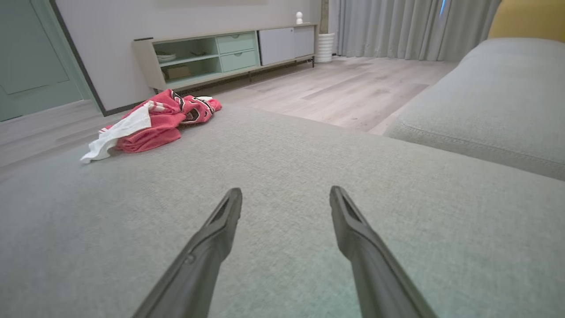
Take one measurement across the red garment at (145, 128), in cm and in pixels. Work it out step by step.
Actual size: about 15.2 cm
Edge pixels: (116, 145), (198, 99)
Apparent size = sqrt((198 - 116)^2 + (145 - 99)^2) = 94 px
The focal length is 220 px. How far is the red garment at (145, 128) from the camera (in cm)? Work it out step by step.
Distance = focal length * actual size / apparent size = 220 * 15.2 / 94 = 35.6 cm
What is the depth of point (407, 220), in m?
0.168
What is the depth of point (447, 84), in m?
0.599
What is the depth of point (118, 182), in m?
0.261
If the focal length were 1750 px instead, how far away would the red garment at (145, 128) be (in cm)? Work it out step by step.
Distance = focal length * actual size / apparent size = 1750 * 15.2 / 94 = 283.0 cm
